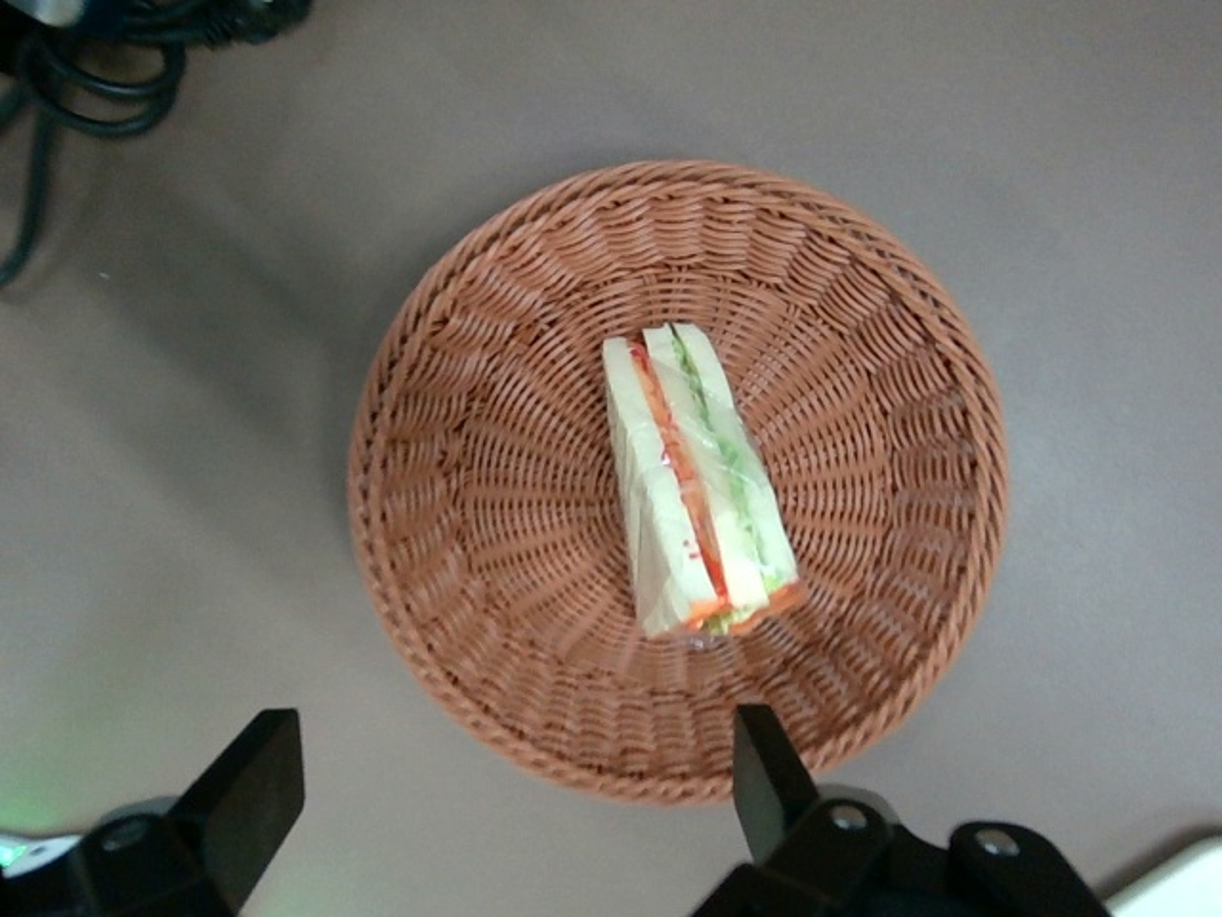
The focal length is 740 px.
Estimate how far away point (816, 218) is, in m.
0.298
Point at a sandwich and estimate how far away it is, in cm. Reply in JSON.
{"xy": [694, 482], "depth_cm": 28.0}
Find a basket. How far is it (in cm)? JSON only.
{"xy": [478, 478], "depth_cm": 37.1}
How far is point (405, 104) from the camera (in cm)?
34.9
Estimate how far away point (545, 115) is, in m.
0.347
